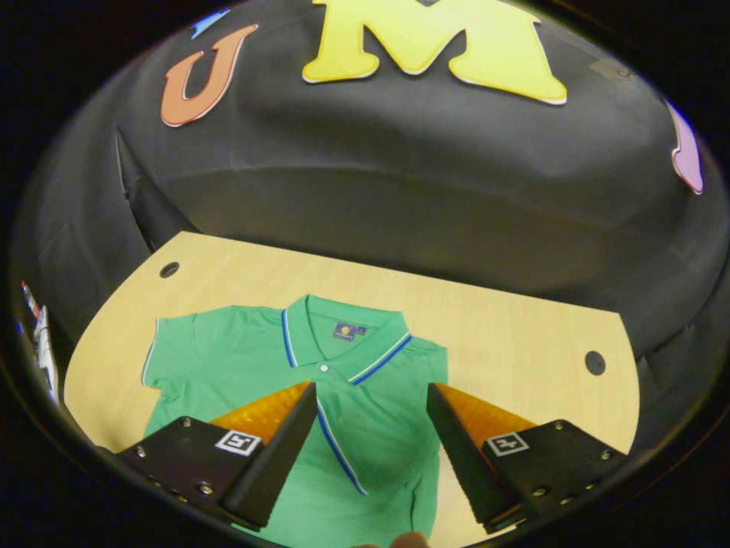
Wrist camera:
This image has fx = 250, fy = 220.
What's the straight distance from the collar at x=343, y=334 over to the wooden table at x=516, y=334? Best guess: 25.7cm.
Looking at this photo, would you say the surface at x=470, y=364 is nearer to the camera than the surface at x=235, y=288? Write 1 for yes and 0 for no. 1
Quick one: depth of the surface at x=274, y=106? Its depth is about 27.0cm.
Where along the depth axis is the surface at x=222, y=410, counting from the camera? 20.8cm.
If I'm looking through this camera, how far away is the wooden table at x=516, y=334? About 30.6cm.
